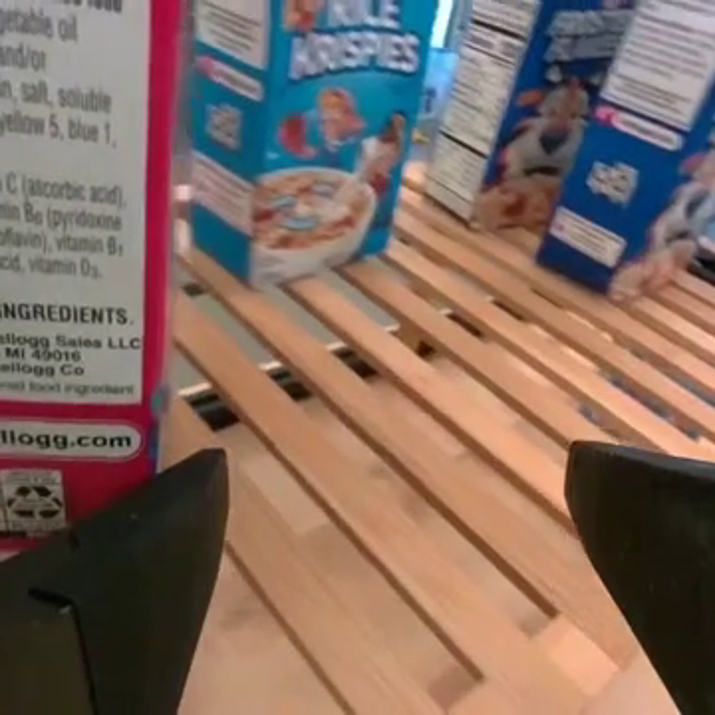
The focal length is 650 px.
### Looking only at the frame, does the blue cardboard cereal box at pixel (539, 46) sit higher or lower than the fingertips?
Higher

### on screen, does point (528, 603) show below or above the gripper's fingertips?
Below

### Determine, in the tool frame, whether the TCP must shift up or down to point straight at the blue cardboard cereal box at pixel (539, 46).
Up

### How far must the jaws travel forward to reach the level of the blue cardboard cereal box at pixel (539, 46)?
8.0 in

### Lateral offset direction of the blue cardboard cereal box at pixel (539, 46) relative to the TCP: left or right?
Right

